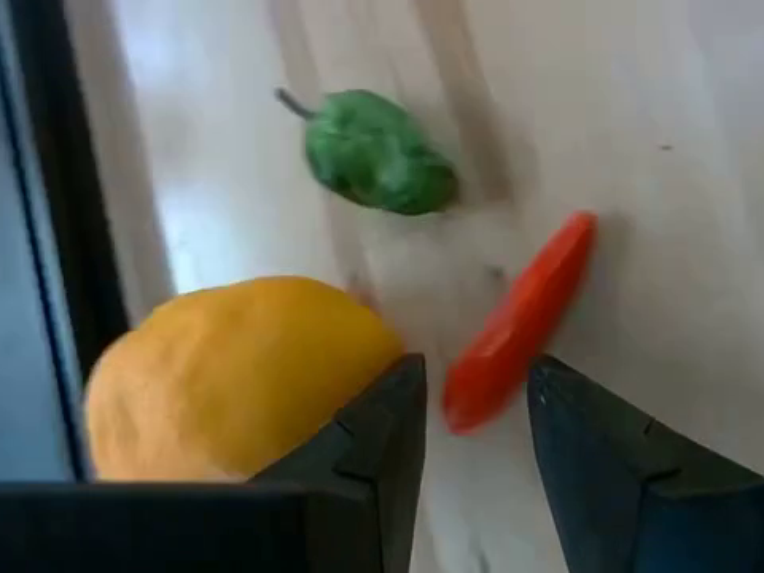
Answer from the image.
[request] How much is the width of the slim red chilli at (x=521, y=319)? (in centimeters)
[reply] In reality, the slim red chilli at (x=521, y=319) is 1.3 centimetres wide.
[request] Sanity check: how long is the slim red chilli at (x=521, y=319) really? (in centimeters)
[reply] The maximum extent of the slim red chilli at (x=521, y=319) is roughly 5.5 centimetres.
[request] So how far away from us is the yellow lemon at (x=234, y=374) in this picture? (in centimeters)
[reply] From the viewpoint of this photo, the yellow lemon at (x=234, y=374) is 9.3 centimetres away.
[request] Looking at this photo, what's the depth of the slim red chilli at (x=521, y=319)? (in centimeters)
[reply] From where the picture was taken, the slim red chilli at (x=521, y=319) is about 10.9 centimetres away.
